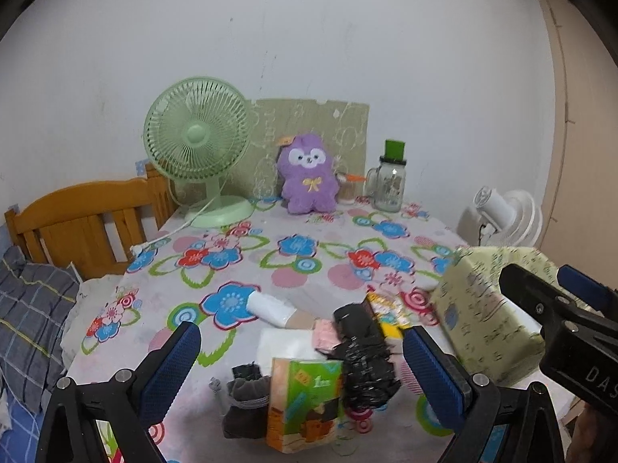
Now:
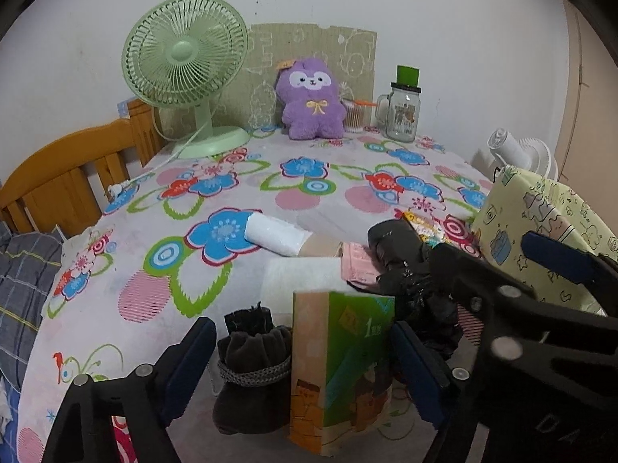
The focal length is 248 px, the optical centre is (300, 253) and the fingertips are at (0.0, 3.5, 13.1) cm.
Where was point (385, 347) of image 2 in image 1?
[335, 392]
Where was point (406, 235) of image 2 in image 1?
[360, 316]
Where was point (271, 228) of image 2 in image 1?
[265, 304]
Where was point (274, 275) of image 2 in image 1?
[265, 341]
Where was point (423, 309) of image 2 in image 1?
[365, 369]
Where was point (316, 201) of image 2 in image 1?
[303, 279]
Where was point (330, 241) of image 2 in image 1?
[309, 316]
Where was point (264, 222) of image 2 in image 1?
[260, 300]
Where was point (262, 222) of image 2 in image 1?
[258, 300]
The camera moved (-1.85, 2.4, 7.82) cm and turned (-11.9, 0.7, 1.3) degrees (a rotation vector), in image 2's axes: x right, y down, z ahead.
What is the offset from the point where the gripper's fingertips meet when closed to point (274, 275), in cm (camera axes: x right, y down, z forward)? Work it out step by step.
Same point in image 1: (265, 341)
Lens distortion: too large to triangulate
Depth ≈ 17.6 cm
Right of the camera = (x - centre x) * depth / focal length = (274 - 300) * 17.6 / 248 = -1.8 cm
Down from the camera = (y - centre y) * depth / focal length = (275 - 253) * 17.6 / 248 = 1.6 cm
Offset = (right, down, depth) - fingertips = (-1.8, 1.6, 17.6) - (0.0, 3.5, 13.1) = (-1.8, -1.9, 4.5) cm
Between the fingers? no
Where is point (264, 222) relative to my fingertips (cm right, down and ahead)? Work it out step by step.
Same point in image 1: (260, 300)
Lens distortion: small
Corrected for the turn = (260, 300) rotated by (11.9, -0.7, -1.3) degrees = (258, 249)
Parallax in y = 249 - 222 = 27 px
Pixels from centre = 249 - 253 = -4 px
Depth = (focal length * move down - pixels from centre * move ahead) / parallax = (248 * 2.4 - (-4) * 7.82) / 27 = (595.2 - (-31.28)) / 27 = 626.48 / 27 = 23.2 cm
Right of the camera = (x - centre x) * depth / focal length = (264 - 300) * 23.2 / 248 = -3.4 cm
Down from the camera = (y - centre y) * depth / focal length = (222 - 253) * 23.2 / 248 = -2.9 cm
Offset = (right, down, depth) - fingertips = (-3.4, -2.9, 23.2) - (0.0, 3.5, 13.1) = (-3.4, -6.4, 10.1) cm
Between the fingers? no
